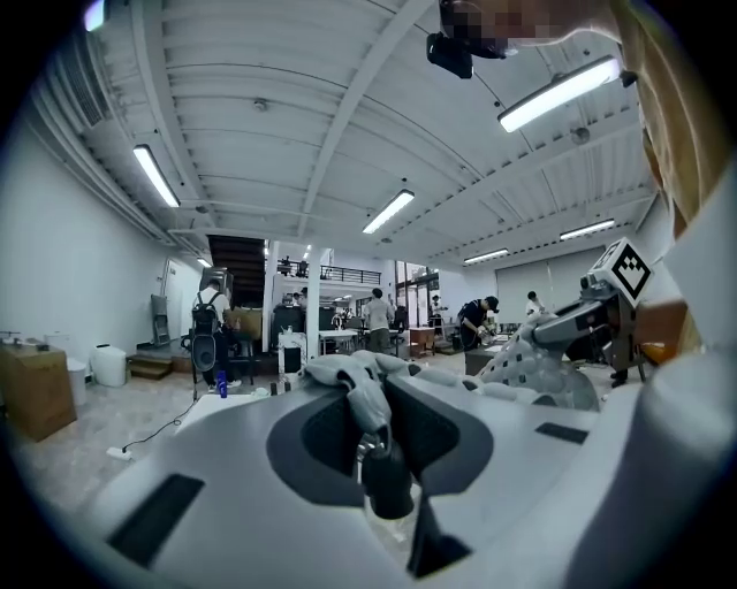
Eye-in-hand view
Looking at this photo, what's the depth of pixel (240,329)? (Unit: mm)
2455 mm
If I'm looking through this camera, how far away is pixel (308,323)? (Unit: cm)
300.3 cm
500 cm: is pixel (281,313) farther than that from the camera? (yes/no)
no
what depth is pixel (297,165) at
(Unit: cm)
161.5 cm
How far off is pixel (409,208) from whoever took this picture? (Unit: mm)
2513 mm
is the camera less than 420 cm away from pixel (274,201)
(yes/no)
yes
